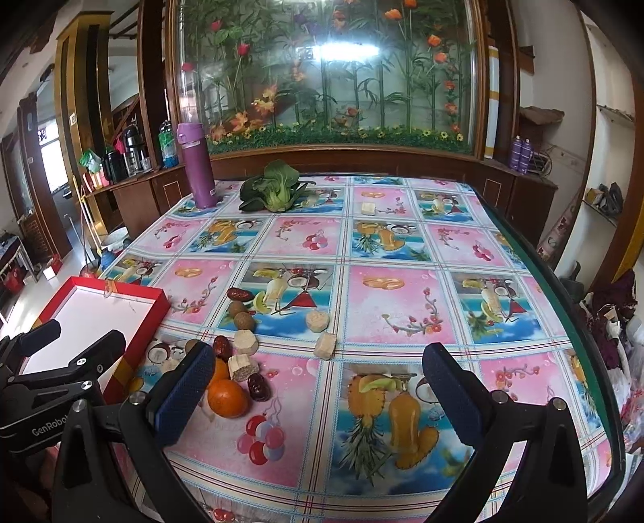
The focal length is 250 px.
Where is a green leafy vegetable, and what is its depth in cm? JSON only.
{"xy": [276, 191], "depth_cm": 46.6}
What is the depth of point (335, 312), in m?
0.28
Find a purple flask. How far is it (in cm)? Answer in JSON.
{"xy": [191, 136], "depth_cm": 44.8}
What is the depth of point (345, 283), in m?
0.32
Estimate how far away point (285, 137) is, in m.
1.25
